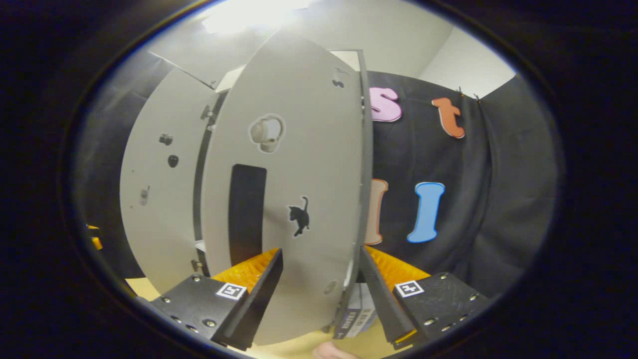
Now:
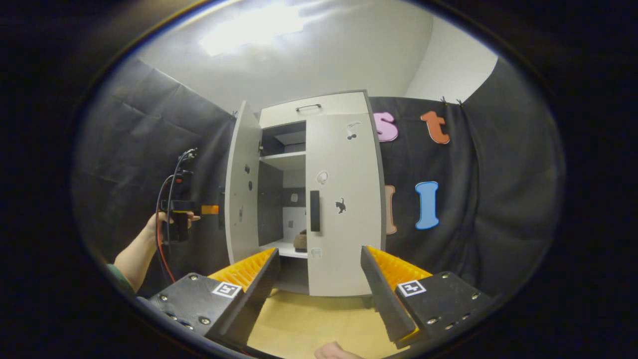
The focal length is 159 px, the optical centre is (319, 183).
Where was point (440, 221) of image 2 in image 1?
[438, 235]
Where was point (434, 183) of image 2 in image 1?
[440, 186]
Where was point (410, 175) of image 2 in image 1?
[410, 171]
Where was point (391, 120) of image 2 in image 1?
[393, 98]
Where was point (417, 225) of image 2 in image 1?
[410, 237]
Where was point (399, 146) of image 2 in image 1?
[401, 131]
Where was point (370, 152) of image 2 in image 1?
[354, 124]
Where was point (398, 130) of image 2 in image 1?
[402, 111]
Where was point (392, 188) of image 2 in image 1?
[384, 184]
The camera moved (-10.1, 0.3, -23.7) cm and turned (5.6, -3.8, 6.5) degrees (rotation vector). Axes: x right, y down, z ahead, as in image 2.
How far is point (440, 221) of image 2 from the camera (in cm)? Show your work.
Match in image 1: (438, 235)
Lens distortion: too large to triangulate
Depth by eye ≈ 74.1 cm
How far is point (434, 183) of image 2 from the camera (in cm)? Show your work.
Match in image 1: (440, 186)
Lens distortion: too large to triangulate
Depth by eye ≈ 77.5 cm
